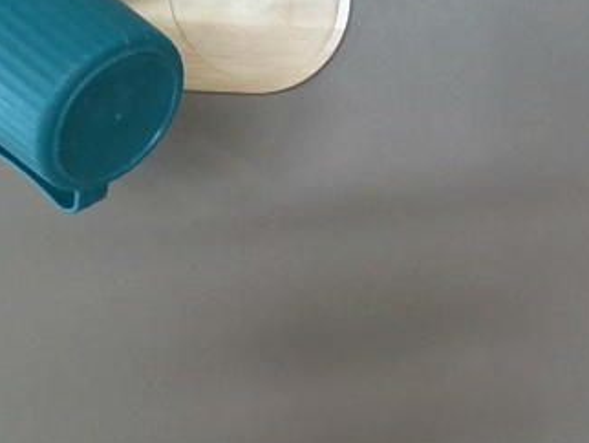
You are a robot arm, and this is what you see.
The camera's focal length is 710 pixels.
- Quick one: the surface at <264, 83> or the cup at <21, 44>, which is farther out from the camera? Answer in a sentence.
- Looking at the cup at <21, 44> and the surface at <264, 83>, the one further back is the surface at <264, 83>.
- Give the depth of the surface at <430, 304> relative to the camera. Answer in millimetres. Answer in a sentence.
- The z-distance from the camera to the surface at <430, 304> is 568 mm.
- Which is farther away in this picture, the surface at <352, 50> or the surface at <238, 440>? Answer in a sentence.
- Comparing the surface at <352, 50> with the surface at <238, 440>, the object at greater depth is the surface at <238, 440>.
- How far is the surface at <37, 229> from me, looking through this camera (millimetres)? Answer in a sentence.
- The z-distance from the camera to the surface at <37, 229> is 587 mm.
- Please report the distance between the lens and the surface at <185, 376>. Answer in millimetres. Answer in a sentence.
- Along the camera's viewing axis, the surface at <185, 376> is 605 mm out.
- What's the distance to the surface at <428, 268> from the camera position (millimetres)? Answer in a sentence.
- The surface at <428, 268> lies at roughly 562 mm from the camera.
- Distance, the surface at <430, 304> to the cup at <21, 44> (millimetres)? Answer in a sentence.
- The vector from the surface at <430, 304> to the cup at <21, 44> has a length of 383 mm.
